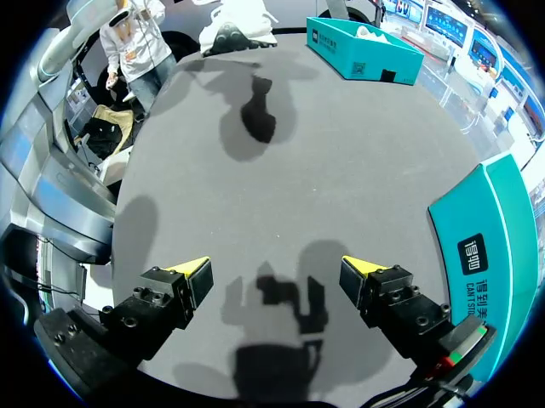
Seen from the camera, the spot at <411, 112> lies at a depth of 33.9 cm.
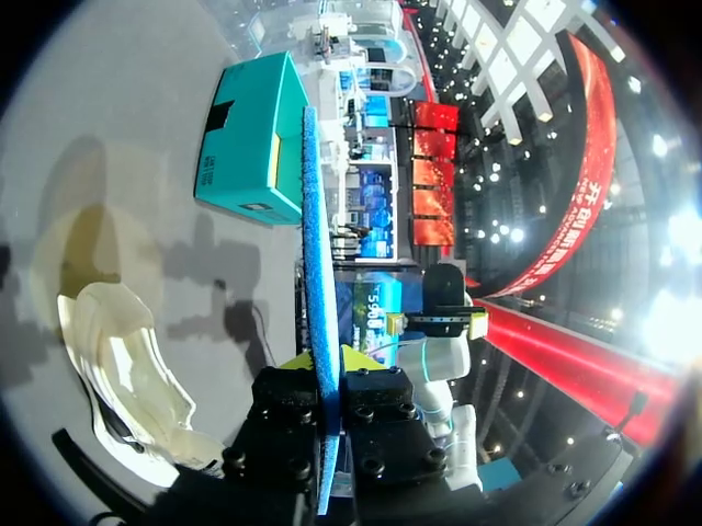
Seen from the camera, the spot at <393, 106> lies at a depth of 578.9 cm.
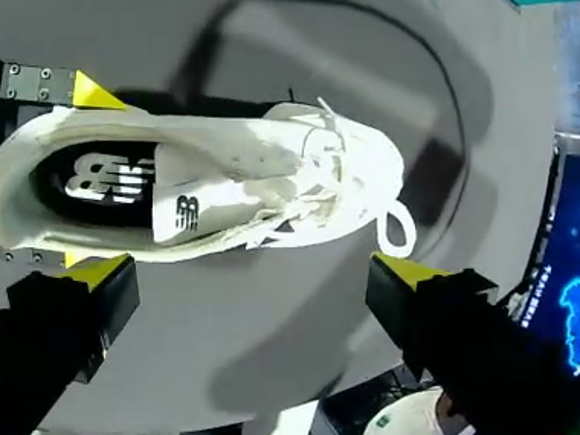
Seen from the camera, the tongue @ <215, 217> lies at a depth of 15.8 cm.
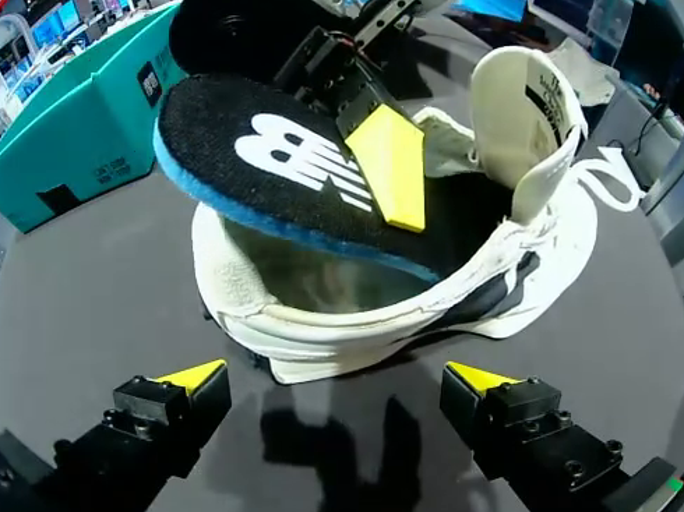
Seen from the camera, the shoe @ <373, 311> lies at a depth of 11.2 cm.
